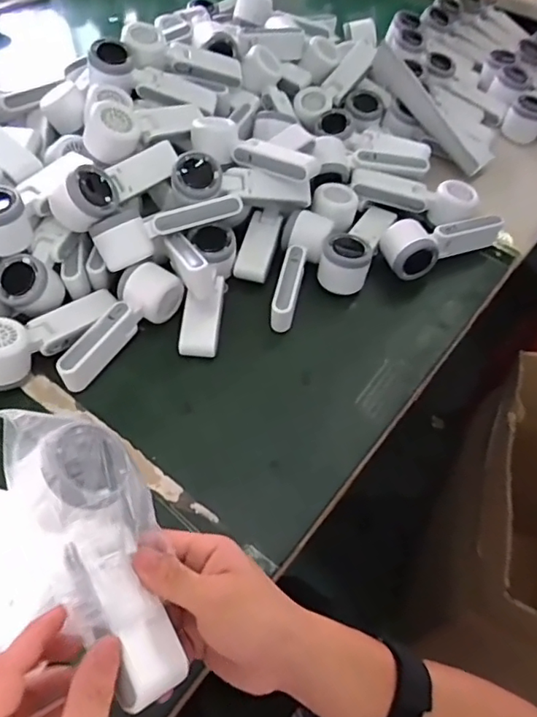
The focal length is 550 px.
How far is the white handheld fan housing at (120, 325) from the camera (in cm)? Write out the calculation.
Edges: (168, 271), (73, 392)
Actual size ≈ 16.6 cm
Apparent size = √((168 - 73)² + (392 - 271)²) = 154 px
Depth = focal length · actual size / apparent size = 550 · 16.6 / 154 = 59.3 cm
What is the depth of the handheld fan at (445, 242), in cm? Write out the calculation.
Edges: (388, 265), (498, 217)
Actual size ≈ 15.4 cm
Apparent size = √((498 - 388)² + (265 - 217)²) = 120 px
Depth = focal length · actual size / apparent size = 550 · 15.4 / 120 = 70.6 cm
